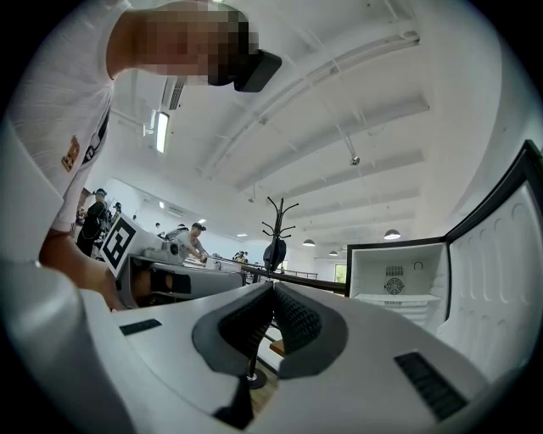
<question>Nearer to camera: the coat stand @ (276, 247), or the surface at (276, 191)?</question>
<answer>Closer: the coat stand @ (276, 247)</answer>
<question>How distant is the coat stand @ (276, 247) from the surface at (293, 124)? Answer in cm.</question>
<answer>Close to 283.2 cm.</answer>
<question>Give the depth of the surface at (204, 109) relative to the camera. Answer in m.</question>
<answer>Somewhere near 2.291 m.</answer>
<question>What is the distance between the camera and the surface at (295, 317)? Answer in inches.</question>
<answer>Estimated at 2.8 in.</answer>
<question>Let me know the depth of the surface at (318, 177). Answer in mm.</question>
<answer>Estimated at 3978 mm.</answer>
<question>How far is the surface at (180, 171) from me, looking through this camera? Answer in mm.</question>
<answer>Close to 4166 mm.</answer>
